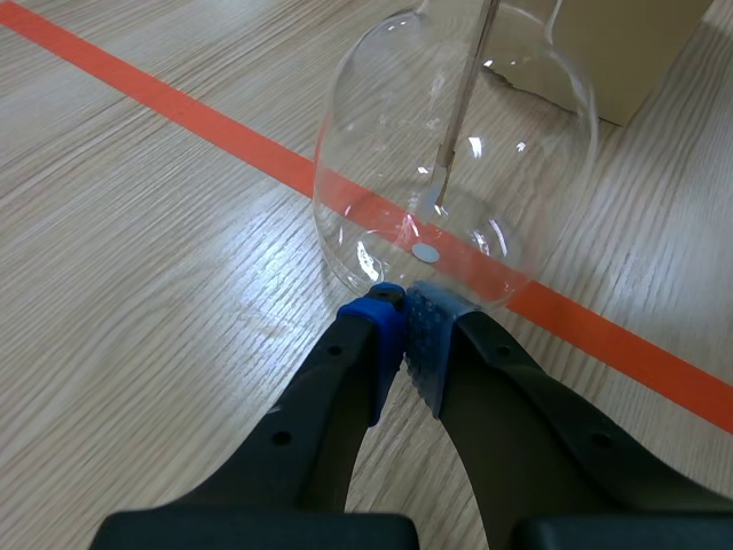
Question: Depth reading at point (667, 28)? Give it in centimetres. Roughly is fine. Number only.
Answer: 21

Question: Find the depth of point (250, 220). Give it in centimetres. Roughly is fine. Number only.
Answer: 20

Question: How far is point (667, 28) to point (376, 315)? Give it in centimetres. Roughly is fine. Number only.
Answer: 22

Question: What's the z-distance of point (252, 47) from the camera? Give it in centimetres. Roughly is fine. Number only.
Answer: 27

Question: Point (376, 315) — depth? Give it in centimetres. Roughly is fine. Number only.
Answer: 11

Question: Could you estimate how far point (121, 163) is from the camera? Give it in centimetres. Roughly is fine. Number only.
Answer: 21

